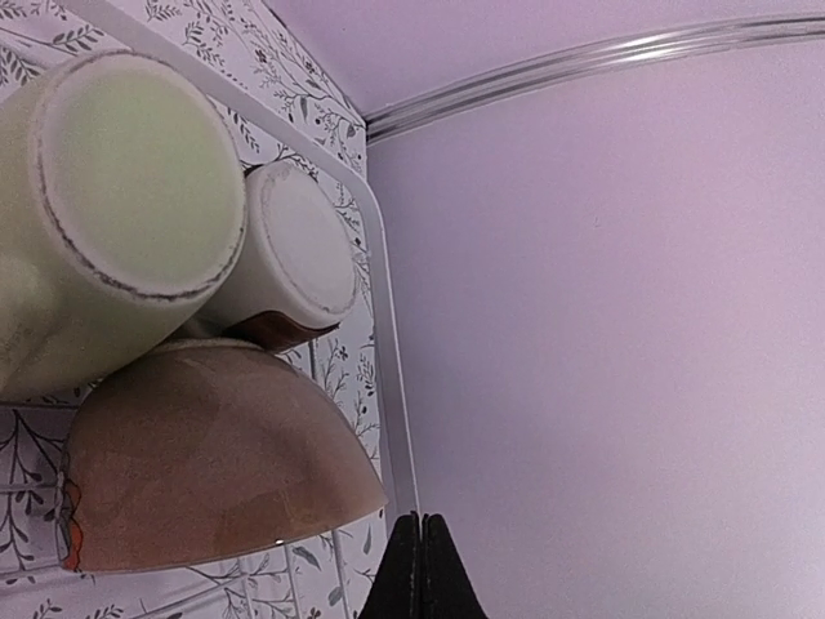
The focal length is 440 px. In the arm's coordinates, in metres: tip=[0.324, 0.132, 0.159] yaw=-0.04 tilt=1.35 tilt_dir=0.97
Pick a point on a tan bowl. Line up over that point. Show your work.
Tan bowl: at (206, 464)
Where the gripper would land: (318, 530)
Offset right in the image ≈ -0.025 m
Offset up in the image ≈ 0.014 m
Image right, in the arm's axes = (cos(yaw), sin(yaw)) = (cos(-0.04), sin(-0.04)) = (0.999, -0.040)
Image up, in the arm's axes = (-sin(yaw), cos(yaw)) = (0.040, 0.999)
Move = offset right × image right + offset up × image up = -0.025 × (0.999, -0.040) + 0.014 × (0.040, 0.999) = (-0.024, 0.015) m
Goal = tip + move = (0.324, 0.132) + (-0.024, 0.015) = (0.300, 0.147) m
Length of the move = √((-0.024)² + 0.015²) = 0.028 m
Lined up before the move (within 0.02 m)? 0.028 ≥ 0.02, so no
